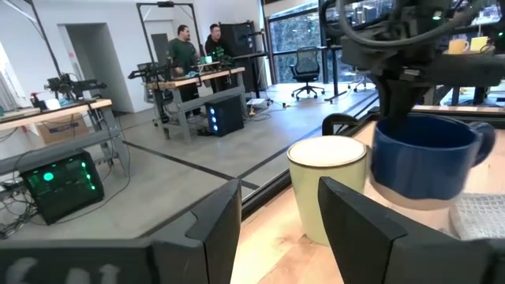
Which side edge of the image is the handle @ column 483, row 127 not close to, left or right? left
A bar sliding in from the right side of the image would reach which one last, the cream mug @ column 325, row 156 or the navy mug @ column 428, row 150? the cream mug
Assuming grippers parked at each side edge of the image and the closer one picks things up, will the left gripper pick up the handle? no
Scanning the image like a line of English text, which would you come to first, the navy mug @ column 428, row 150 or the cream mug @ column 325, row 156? the cream mug
